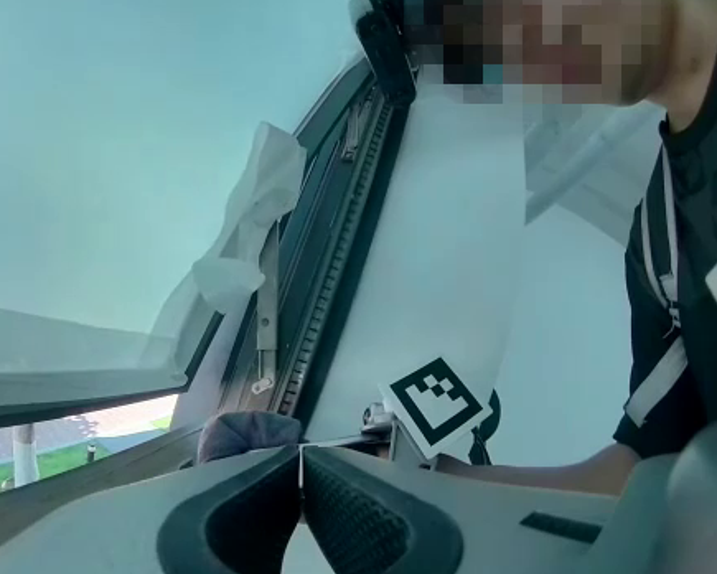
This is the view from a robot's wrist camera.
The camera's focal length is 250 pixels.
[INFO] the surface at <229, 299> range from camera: 283 millimeters
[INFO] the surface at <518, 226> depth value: 409 millimeters
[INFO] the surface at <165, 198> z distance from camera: 206 millimeters
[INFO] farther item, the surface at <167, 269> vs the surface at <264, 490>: the surface at <167, 269>
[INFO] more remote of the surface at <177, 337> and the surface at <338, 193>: the surface at <338, 193>
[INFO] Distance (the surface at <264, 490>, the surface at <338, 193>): 389 millimeters
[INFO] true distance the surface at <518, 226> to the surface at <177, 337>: 573 millimeters
